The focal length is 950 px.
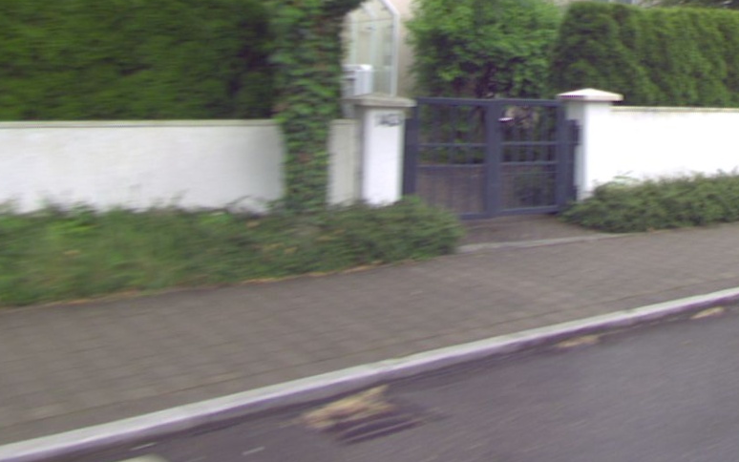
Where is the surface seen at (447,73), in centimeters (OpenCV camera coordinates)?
(110, -213, 1328)

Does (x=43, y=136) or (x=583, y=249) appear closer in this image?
(x=43, y=136)

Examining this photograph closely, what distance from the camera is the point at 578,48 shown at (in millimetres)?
10614

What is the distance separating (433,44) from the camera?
13.7 meters

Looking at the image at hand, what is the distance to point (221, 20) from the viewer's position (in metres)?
8.30

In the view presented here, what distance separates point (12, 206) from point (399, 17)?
747 centimetres

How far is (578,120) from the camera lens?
9.91 metres

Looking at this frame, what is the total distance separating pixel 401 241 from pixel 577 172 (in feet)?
9.46

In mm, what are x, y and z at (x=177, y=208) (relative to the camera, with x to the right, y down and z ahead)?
(-1502, -193, 7996)

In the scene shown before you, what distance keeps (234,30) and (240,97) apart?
57cm

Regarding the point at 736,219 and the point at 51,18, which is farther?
the point at 736,219

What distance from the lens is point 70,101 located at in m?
8.02

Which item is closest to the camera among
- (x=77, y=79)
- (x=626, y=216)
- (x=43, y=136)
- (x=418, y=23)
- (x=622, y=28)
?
(x=43, y=136)

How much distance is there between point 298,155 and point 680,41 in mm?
5550

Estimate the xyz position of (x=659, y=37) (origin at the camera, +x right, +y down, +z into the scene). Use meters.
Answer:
(3.44, -2.18, 10.79)

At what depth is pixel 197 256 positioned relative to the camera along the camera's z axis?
731 centimetres

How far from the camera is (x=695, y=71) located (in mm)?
11147

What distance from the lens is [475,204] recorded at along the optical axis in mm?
9754

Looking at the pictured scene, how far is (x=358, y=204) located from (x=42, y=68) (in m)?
2.77

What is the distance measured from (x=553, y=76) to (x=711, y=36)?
85.5 inches

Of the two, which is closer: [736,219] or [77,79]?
[77,79]

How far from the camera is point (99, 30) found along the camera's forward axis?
8.01 metres

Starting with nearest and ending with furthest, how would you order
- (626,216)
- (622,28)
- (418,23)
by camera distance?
(626,216) → (622,28) → (418,23)
